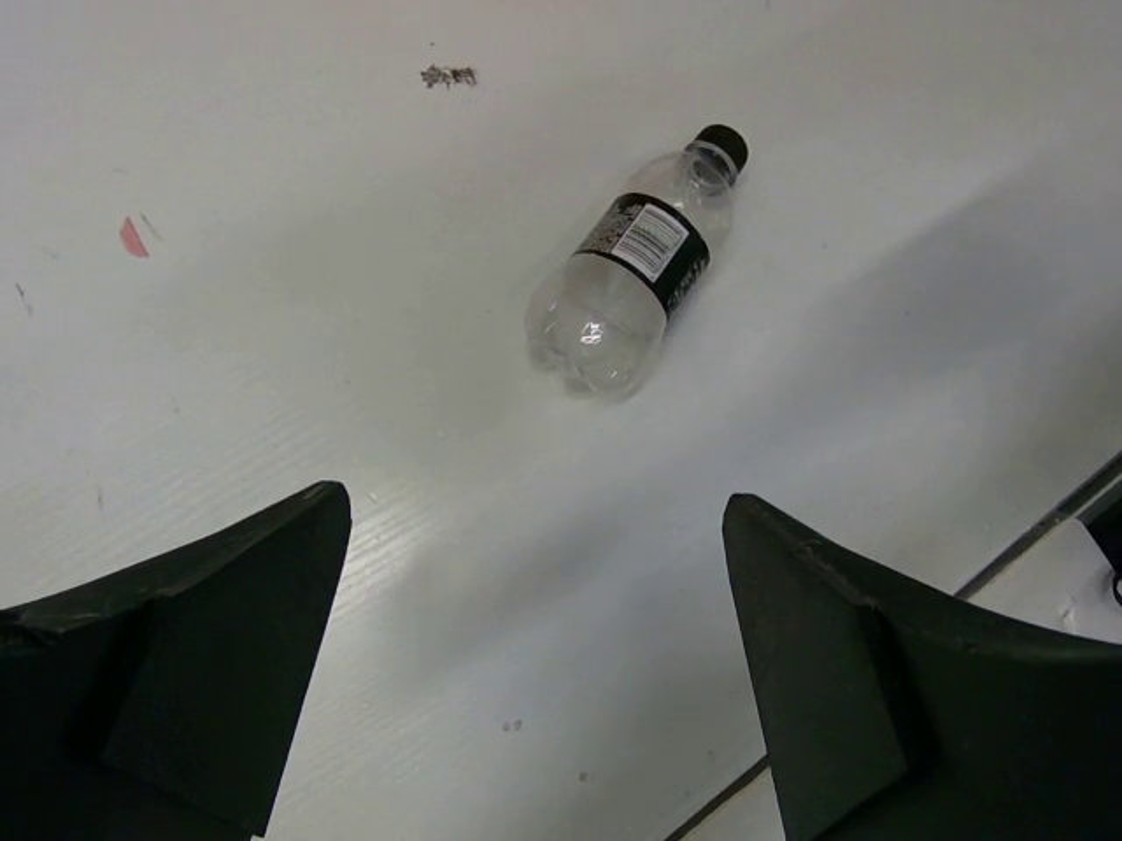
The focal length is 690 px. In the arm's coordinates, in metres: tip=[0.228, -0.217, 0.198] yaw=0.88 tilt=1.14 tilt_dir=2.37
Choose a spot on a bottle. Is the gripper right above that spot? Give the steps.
Bottle: at (598, 314)
Going straight down, the gripper lands at: (479, 556)
Gap right in the image ≈ 0.044 m
Gap up in the image ≈ 0.102 m
Image right, in the arm's axes = (cos(yaw), sin(yaw)) = (cos(0.88), sin(0.88)) = (0.637, 0.771)
Image up, in the arm's axes = (-sin(yaw), cos(yaw)) = (-0.771, 0.637)
Move = gap right × image right + gap up × image up = 0.044 × (0.637, 0.771) + 0.102 × (-0.771, 0.637) = (-0.051, 0.099) m
Target = tip + move = (0.228, -0.217) + (-0.051, 0.099) = (0.177, -0.118) m
Distance to move = √((-0.051)² + 0.099²) = 0.111 m
Lined up (within 0.02 m)? 0.111 ≥ 0.02, so no
